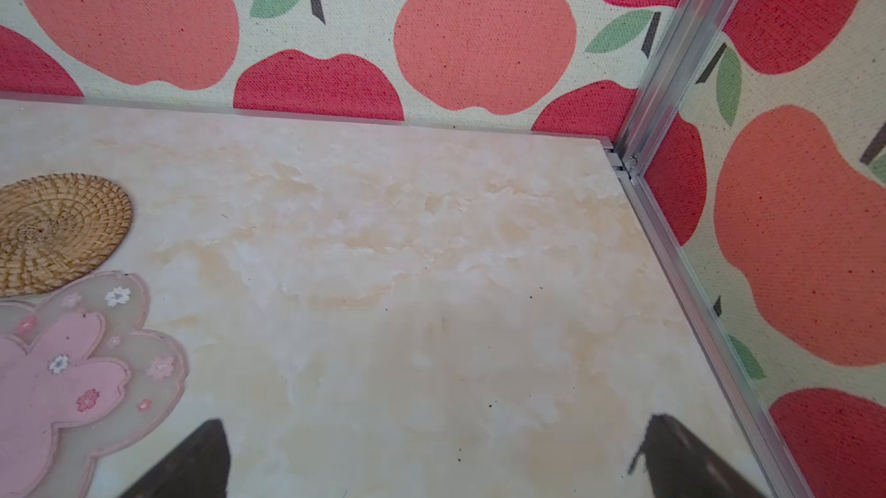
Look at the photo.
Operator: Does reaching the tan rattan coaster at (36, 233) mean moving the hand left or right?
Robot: left
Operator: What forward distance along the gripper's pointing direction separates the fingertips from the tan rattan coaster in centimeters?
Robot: 19.9 cm
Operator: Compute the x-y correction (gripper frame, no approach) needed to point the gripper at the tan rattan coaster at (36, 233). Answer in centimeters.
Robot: left by 28.5 cm, then down by 6.8 cm
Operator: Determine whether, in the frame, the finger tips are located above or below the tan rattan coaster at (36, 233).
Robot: below
